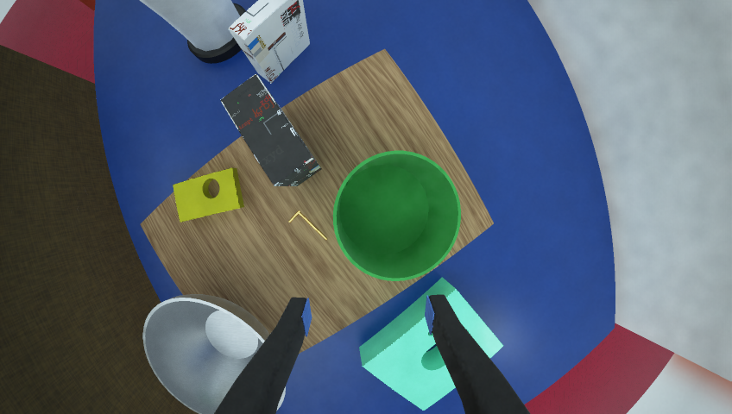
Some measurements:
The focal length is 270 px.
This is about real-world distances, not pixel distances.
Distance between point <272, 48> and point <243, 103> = 10 cm
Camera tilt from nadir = 7 deg
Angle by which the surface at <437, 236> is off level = 88 deg
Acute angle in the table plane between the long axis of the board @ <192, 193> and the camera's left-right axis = 11 deg
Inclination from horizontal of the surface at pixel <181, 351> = 57 deg
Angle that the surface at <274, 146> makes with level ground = 0 deg
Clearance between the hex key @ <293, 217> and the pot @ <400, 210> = 2 cm
